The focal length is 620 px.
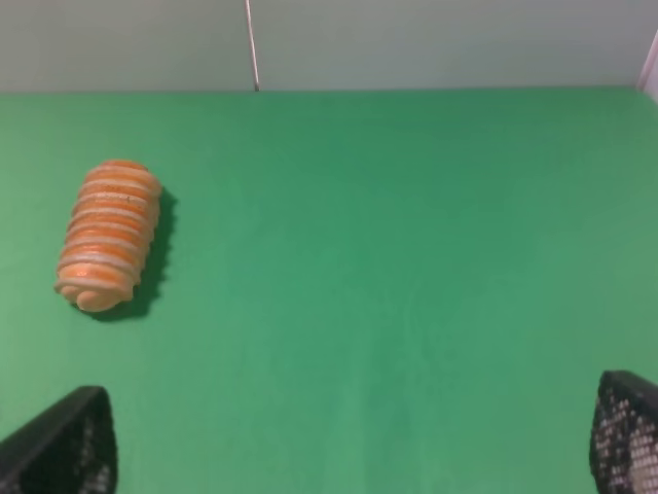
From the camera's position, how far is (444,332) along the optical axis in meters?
0.45

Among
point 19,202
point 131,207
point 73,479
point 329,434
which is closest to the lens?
point 73,479

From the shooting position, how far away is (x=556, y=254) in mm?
504

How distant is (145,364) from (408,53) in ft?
1.33

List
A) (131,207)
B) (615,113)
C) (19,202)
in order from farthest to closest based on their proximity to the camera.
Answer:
(615,113)
(19,202)
(131,207)

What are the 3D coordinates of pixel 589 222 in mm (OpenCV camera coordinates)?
(222, -24, 528)

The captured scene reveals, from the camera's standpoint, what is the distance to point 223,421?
0.41 m

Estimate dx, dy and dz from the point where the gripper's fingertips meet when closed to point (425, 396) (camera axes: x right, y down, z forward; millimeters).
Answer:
(61, 67, 296)

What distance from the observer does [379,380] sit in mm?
425

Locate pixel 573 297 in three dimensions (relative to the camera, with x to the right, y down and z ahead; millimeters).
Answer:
(186, 35, 472)

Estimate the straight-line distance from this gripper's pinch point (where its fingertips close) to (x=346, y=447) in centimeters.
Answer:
28.9

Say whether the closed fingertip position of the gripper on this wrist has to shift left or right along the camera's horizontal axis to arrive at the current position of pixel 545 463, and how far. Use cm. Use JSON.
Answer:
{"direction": "right", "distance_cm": 12.9}

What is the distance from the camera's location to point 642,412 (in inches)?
4.08

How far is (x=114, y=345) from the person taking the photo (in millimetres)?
451

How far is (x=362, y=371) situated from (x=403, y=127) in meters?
0.29

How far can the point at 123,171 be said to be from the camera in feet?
1.65

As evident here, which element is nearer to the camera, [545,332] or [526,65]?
[545,332]

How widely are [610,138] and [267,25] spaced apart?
35.2 centimetres

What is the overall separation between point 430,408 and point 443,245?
0.15m

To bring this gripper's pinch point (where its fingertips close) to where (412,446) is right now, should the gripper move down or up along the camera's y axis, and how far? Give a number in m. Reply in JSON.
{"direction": "down", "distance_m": 0.092}

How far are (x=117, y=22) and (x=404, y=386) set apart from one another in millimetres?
441

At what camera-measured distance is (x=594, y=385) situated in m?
0.42

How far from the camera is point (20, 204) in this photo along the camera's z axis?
1.804 feet

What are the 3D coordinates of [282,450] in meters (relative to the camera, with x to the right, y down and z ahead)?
(-0.028, 0.126, 0.393)

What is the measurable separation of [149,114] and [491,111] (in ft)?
1.16

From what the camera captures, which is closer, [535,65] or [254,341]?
[254,341]

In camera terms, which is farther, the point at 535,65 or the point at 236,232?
the point at 535,65
